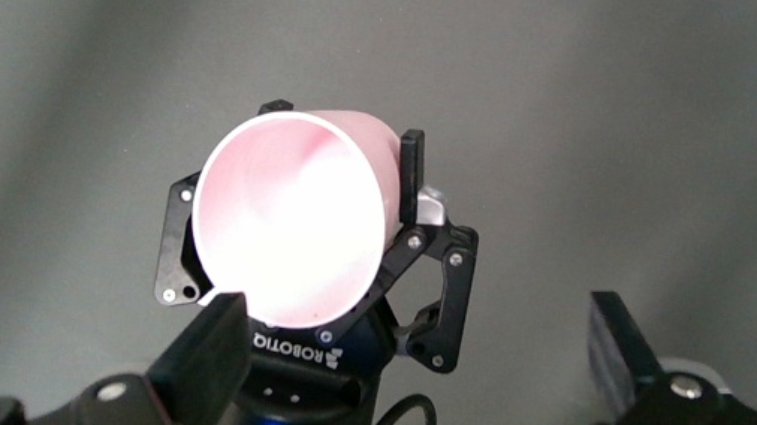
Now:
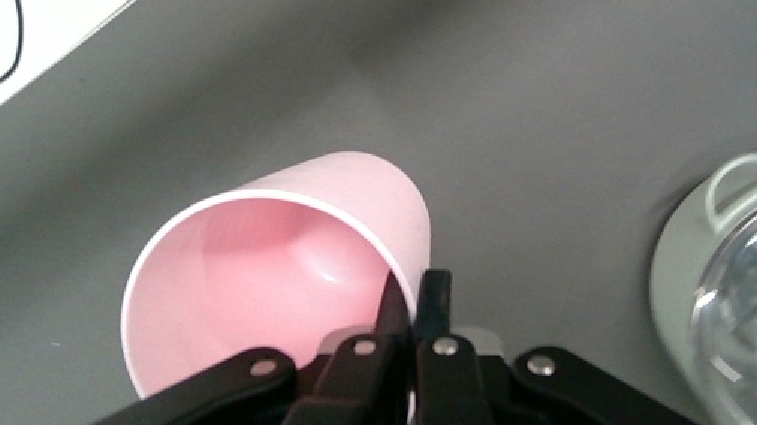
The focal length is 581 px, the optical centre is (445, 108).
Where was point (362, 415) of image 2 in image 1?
on the gripper
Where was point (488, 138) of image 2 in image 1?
out of view
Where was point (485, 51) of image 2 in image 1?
out of view
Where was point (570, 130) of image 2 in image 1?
out of view
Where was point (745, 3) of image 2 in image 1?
out of view
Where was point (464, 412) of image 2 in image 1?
on the gripper
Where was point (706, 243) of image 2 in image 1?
out of view
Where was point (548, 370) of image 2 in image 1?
on the gripper
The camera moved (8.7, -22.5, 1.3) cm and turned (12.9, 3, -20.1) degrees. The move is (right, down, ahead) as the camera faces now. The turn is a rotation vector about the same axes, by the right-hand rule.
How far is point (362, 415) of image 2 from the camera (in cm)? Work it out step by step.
Same point in image 1: it moves with the camera, so can't triangulate
Depth by eye ~ 9.3 cm
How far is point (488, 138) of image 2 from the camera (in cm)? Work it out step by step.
Same point in image 1: out of view, so can't triangulate
Depth by eye ~ 56.6 cm
